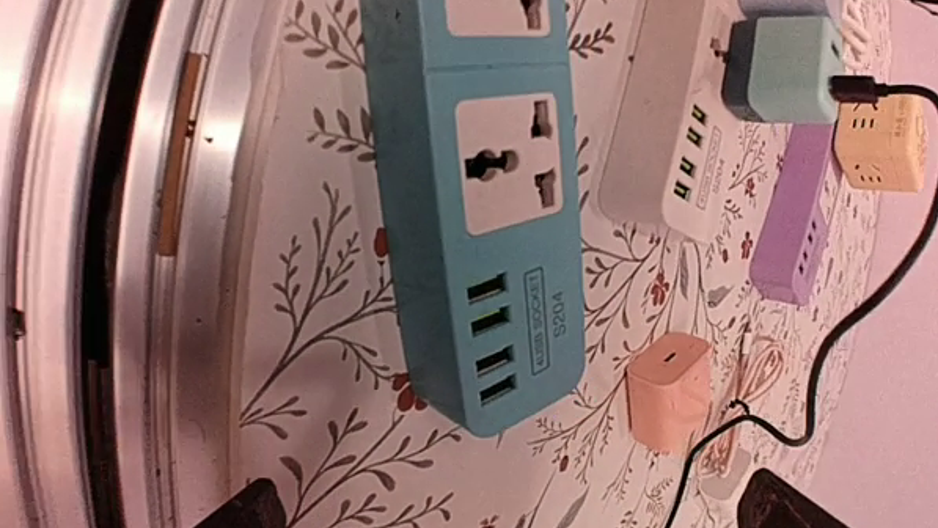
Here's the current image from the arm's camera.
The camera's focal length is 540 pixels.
Q: Suppose the lavender adapter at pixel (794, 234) and the white power strip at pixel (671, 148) traded spots. Would the lavender adapter then be farther from the camera than the white power strip?
A: no
Q: If we cropped this photo down to only its right half, would the white power strip still be in it?
A: yes
Q: Which way must the camera pan, left or right, for the white power strip to arrive at the middle of the frame?
A: right
Q: Leaving out the nearer of the white power strip and the lavender adapter to the camera, is the white power strip the one left?
A: no
